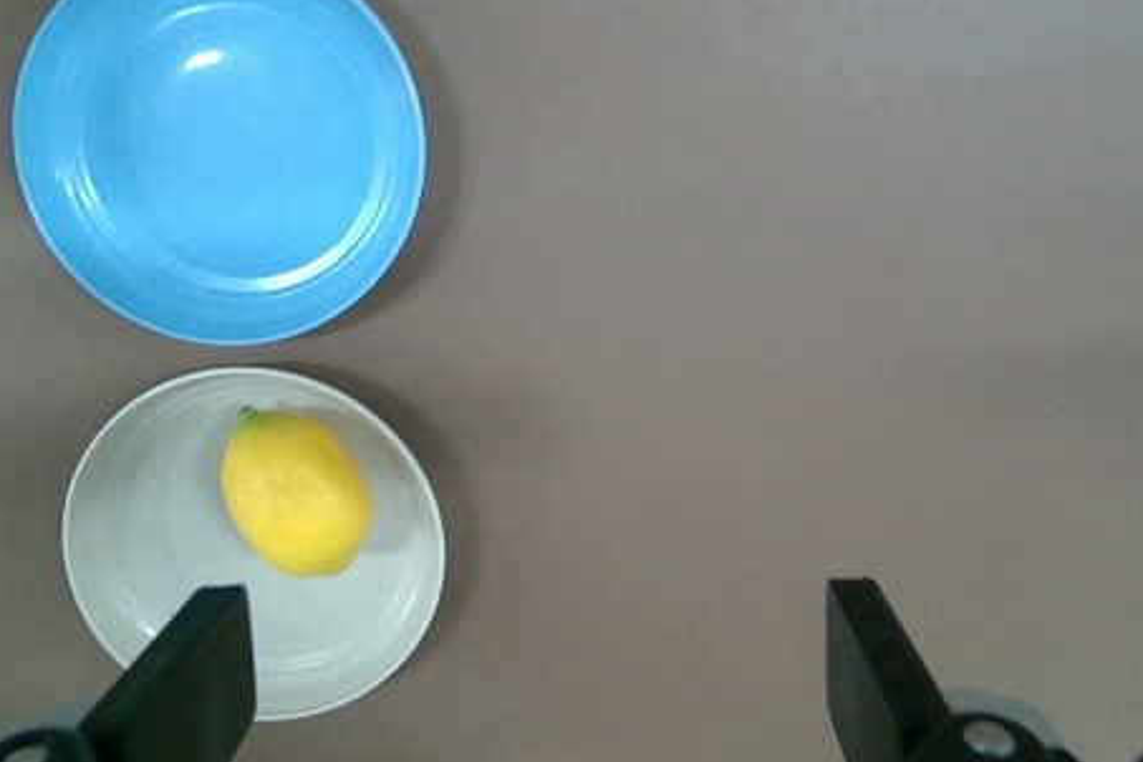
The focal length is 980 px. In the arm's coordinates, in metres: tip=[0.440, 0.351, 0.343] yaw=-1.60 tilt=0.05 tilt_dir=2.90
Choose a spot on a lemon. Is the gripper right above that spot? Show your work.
Lemon: pixel (298, 493)
Spot straight below the gripper: (586, 246)
Error right in the picture: about -0.137 m
Error up in the picture: about -0.106 m
Picture right, in the arm's axes = (cos(yaw), sin(yaw)) = (cos(-1.60), sin(-1.60)) = (-0.029, -1.000)
Picture up, in the arm's axes = (-sin(yaw), cos(yaw)) = (1.000, -0.029)
Move = error right * picture right + error up * picture up = -0.137 * (-0.029, -1.000) + (-0.106) * (1.000, -0.029) = (-0.102, 0.140) m
New position = tip + move = (0.440, 0.351) + (-0.102, 0.140) = (0.338, 0.491) m
Distance to move = sqrt((-0.102)^2 + 0.140^2) = 0.173 m
Lined up (within 0.02 m)? 0.173 >= 0.02, so no
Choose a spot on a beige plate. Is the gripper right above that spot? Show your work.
Beige plate: pixel (147, 551)
Spot straight below the gripper: (586, 246)
Error right in the picture: about -0.239 m
Error up in the picture: about -0.161 m
Picture right, in the arm's axes = (cos(yaw), sin(yaw)) = (cos(-1.60), sin(-1.60)) = (-0.029, -1.000)
Picture up, in the arm's axes = (-sin(yaw), cos(yaw)) = (1.000, -0.029)
Move = error right * picture right + error up * picture up = -0.239 * (-0.029, -1.000) + (-0.161) * (1.000, -0.029) = (-0.154, 0.244) m
New position = tip + move = (0.440, 0.351) + (-0.154, 0.244) = (0.286, 0.595) m
Distance to move = sqrt((-0.154)^2 + 0.244^2) = 0.289 m
Lined up (within 0.02 m)? 0.289 >= 0.02, so no
